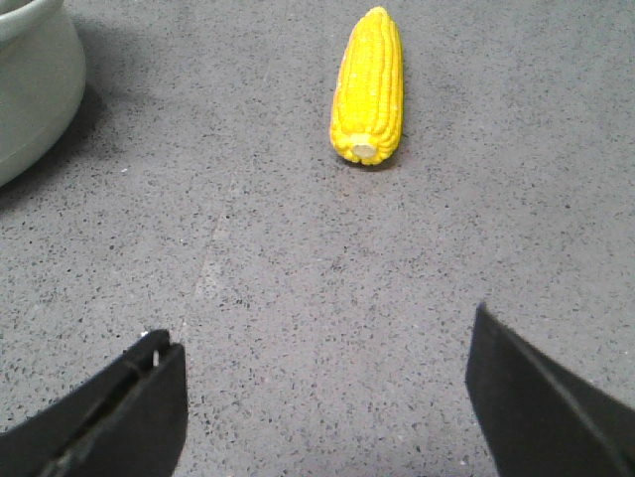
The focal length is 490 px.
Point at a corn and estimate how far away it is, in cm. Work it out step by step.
Location: (367, 111)
Endpoints: (337, 83), (401, 87)
Size in the image = sqrt((401 - 337)**2 + (87 - 83)**2) = 64 px
True size ~ 4.8 cm
Depth = focal length * true size / size in the image = 490 * 4.8 / 64 = 36.8 cm
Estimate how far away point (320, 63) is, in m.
0.442
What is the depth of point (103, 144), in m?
0.377
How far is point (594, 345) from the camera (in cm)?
28.1
